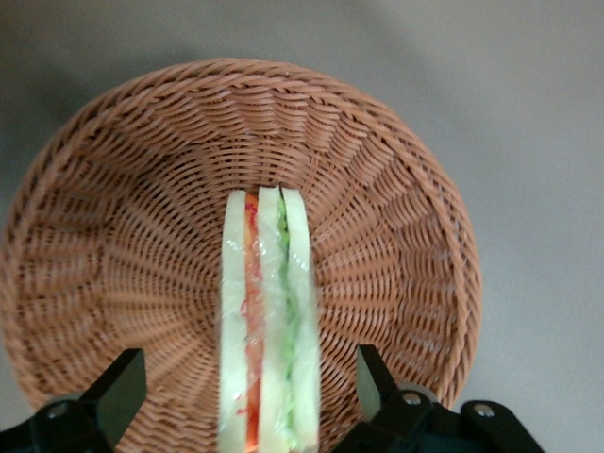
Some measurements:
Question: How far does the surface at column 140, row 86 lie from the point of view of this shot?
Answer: 20.2 centimetres.

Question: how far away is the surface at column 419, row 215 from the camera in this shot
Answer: 22.9 centimetres.

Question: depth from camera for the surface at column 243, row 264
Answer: 20.1 centimetres.

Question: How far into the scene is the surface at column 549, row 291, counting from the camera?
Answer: 28.3 centimetres.

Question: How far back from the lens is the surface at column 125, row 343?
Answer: 26.7 centimetres.

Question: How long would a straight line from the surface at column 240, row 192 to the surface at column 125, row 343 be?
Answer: 14.4 centimetres.

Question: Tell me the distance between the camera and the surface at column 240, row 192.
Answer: 23.6 centimetres.

